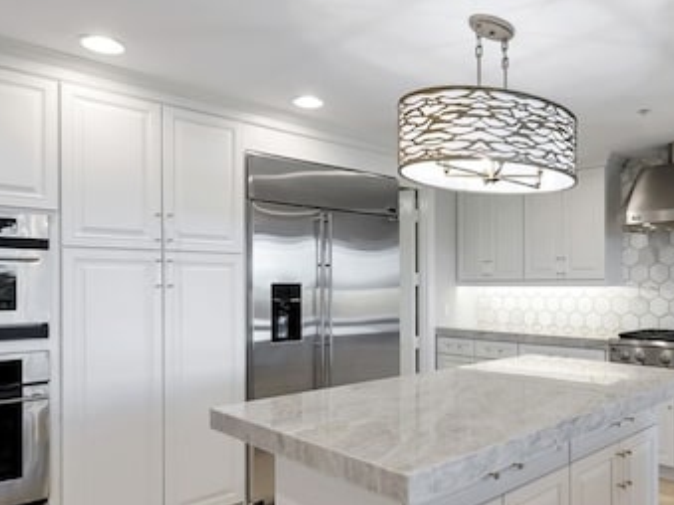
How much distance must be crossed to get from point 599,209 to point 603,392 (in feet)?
8.65

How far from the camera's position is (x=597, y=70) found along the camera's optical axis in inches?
103

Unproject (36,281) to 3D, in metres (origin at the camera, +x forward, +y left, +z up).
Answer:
(2.71, 1.30, -0.14)

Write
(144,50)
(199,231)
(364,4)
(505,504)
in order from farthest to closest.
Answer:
(199,231)
(144,50)
(364,4)
(505,504)

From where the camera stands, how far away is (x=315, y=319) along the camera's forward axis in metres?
3.57

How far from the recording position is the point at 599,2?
79.0 inches

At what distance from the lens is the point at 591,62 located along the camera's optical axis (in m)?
2.52

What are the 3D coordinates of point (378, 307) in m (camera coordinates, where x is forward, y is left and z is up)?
(3.93, -0.30, -0.39)

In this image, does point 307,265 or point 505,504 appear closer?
point 505,504

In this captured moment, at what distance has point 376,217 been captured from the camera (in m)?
3.95

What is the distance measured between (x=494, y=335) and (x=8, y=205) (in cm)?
334

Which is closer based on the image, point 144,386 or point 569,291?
point 144,386

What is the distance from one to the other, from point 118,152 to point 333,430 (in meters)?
1.98

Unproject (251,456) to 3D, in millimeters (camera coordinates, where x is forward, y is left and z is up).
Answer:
(3261, 471, -1166)

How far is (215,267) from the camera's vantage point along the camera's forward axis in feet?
10.6

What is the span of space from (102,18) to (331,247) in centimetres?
175

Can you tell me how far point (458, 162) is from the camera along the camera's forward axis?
189cm

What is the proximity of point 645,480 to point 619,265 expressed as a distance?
2.36 m

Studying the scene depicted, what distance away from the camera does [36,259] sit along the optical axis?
8.90ft

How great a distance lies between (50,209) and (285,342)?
1.39 meters

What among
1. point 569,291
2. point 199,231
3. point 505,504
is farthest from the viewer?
point 569,291

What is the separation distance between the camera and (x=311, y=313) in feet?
11.7

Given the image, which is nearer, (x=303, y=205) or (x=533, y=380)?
(x=533, y=380)
